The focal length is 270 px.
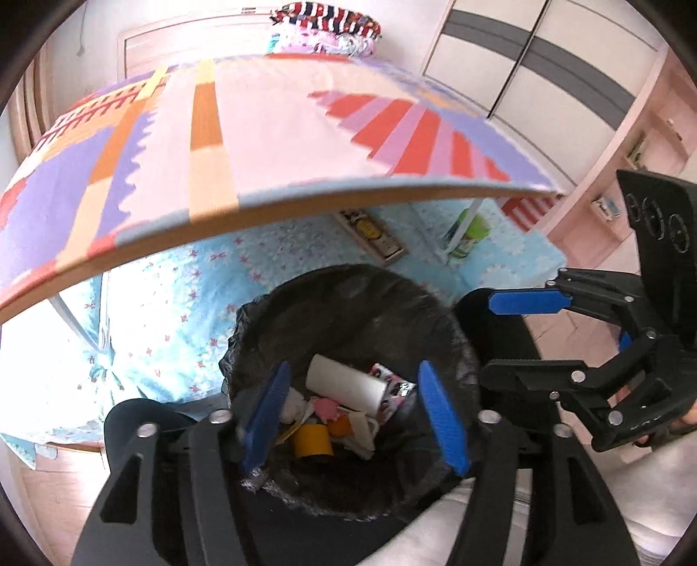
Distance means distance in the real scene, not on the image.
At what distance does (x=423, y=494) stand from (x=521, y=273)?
61.8 cm

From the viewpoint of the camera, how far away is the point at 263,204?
0.127m

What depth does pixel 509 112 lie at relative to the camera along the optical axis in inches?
50.10

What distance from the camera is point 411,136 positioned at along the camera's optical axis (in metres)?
0.220

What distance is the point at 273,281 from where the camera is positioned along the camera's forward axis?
39.4 cm

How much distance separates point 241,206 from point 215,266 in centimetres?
30.4

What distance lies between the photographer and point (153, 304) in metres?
0.325

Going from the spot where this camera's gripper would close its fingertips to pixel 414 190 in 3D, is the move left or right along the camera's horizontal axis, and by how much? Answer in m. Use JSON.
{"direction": "right", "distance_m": 0.040}

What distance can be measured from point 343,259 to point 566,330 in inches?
60.24

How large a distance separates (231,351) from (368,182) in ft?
0.520

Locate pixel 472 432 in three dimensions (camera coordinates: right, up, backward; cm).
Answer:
(3.7, -4.2, -7.1)

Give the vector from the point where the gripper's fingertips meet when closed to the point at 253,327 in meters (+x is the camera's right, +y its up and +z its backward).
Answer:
(-0.081, 0.011, -0.069)

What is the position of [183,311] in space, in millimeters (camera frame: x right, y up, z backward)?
(-255, -20, -335)

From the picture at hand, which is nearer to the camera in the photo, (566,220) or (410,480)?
(410,480)

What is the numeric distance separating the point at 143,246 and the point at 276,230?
351mm

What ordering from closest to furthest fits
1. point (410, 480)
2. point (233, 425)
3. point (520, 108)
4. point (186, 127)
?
point (233, 425) → point (186, 127) → point (410, 480) → point (520, 108)

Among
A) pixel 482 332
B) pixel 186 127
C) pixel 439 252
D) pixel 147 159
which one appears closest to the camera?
pixel 147 159

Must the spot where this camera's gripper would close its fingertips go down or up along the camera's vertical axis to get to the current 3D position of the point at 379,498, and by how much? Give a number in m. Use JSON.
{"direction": "down", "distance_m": 0.146}

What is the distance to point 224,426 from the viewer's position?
0.066 metres

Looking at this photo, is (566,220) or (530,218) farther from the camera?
(566,220)

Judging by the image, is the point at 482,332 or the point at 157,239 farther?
the point at 482,332

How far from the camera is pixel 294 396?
322mm

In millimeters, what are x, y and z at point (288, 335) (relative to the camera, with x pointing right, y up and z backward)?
(-73, -41, -280)

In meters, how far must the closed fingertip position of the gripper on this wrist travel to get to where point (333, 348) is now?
0.208

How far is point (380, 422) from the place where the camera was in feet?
1.098

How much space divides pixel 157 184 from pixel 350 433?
1.102 ft

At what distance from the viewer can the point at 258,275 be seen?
1.287 feet
